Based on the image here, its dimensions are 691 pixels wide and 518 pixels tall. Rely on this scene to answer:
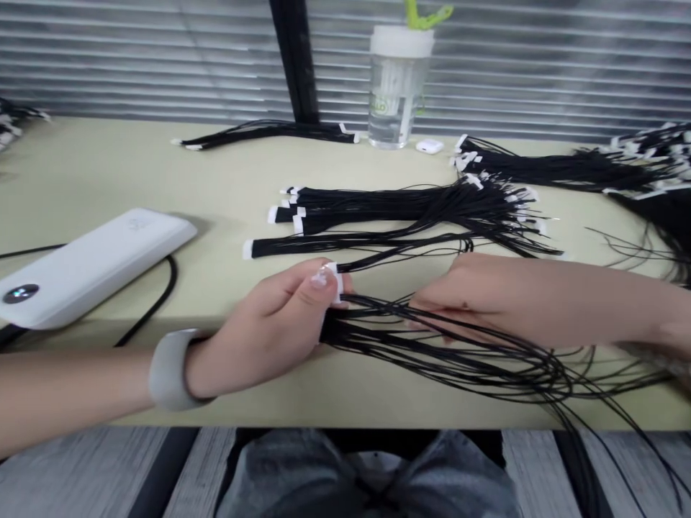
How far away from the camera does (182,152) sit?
0.410 metres

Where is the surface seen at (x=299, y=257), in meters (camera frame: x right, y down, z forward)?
(-0.047, -0.002, 0.253)

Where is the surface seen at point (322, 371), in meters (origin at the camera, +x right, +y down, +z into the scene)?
(-0.016, 0.111, 0.178)

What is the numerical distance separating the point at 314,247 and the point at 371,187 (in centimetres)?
17.5

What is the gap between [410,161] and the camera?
40.6 centimetres

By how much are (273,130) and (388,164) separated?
0.790 feet

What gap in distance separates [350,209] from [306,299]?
0.202 m

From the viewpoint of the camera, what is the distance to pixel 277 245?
26.3cm

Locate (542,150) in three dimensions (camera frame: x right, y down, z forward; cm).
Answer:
(39.8, -29.4, 43.7)

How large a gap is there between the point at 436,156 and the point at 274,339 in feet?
1.521

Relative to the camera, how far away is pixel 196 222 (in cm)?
29.4

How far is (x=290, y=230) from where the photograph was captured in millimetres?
278

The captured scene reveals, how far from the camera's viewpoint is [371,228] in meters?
0.281

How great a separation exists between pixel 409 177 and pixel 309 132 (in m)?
0.248

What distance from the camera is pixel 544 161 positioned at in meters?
0.356

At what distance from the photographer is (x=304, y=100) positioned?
1.473 feet

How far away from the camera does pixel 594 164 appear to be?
13.54 inches

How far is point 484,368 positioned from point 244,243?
25.9 cm
